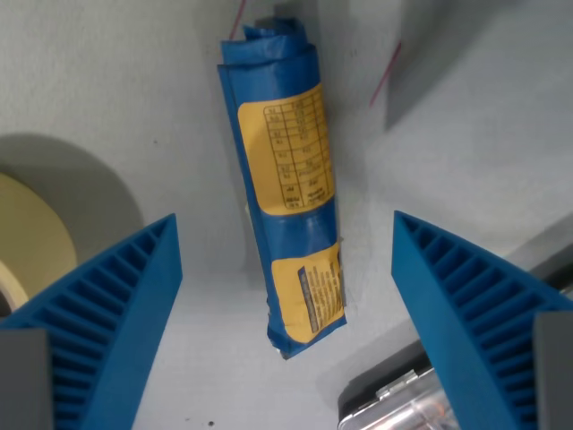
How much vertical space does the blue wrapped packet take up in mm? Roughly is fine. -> 30 millimetres.
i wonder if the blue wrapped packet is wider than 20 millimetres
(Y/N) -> Y.
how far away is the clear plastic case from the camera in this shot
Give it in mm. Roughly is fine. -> 292 millimetres.
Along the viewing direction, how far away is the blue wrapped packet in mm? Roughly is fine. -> 201 millimetres.
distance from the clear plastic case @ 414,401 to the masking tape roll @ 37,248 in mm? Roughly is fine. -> 203 millimetres.
